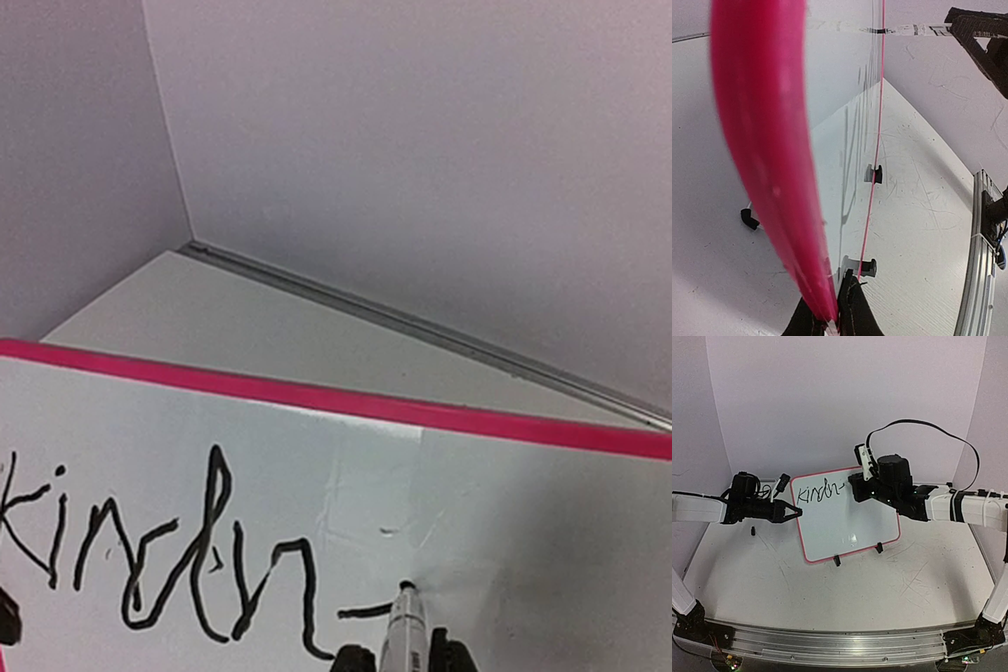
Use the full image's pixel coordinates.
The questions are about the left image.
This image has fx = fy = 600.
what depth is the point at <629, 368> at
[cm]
~47.4 cm
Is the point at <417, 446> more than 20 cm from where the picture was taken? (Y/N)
N
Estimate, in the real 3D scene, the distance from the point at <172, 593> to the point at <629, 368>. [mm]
~435 mm
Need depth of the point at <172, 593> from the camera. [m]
~0.169 m
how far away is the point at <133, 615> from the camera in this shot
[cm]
~17.6 cm
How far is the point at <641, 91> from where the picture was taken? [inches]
~13.5 in
